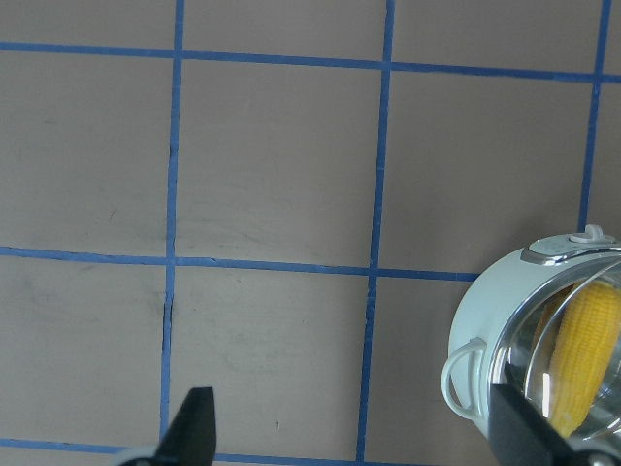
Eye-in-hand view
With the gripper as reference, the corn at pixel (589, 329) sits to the right.
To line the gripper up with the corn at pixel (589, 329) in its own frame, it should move 259 mm right and 65 mm down.
